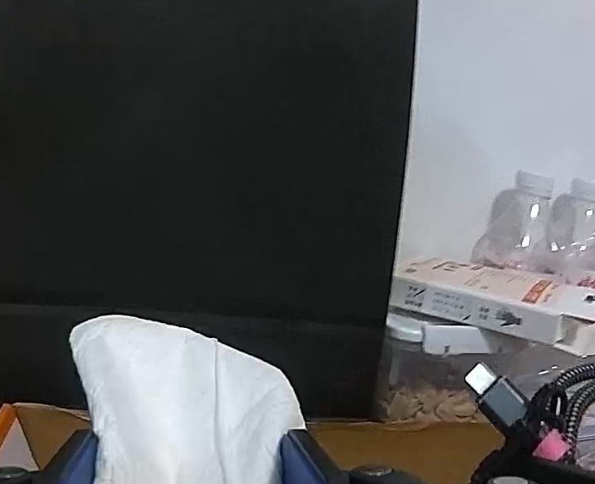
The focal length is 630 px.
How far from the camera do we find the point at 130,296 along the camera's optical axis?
34.6 centimetres

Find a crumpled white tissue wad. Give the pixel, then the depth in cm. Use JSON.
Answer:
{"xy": [188, 445], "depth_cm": 14.0}

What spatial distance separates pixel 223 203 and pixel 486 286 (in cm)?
18.6

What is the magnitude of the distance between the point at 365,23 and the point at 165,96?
0.392 feet

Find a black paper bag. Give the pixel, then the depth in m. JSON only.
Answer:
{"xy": [188, 185], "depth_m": 0.342}

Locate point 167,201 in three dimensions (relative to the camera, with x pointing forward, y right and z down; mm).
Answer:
(341, -72, -23)

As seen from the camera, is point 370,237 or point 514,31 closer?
point 370,237

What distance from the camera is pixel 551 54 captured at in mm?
497

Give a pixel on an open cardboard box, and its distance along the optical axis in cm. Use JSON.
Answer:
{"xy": [390, 445], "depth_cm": 37.0}

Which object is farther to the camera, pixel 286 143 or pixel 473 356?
pixel 473 356

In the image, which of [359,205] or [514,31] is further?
[514,31]

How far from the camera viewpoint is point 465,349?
0.390 metres

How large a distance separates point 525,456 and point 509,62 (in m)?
0.413

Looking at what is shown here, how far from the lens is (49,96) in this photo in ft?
1.041

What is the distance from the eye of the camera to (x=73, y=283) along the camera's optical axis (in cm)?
33.8

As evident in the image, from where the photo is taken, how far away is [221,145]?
0.341m

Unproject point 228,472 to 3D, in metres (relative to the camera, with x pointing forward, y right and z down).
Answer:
(0.136, -0.015, 0.053)

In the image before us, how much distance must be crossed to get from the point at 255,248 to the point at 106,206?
8.7 centimetres

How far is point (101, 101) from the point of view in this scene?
1.065 ft

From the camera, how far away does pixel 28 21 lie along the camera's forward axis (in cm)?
30.8
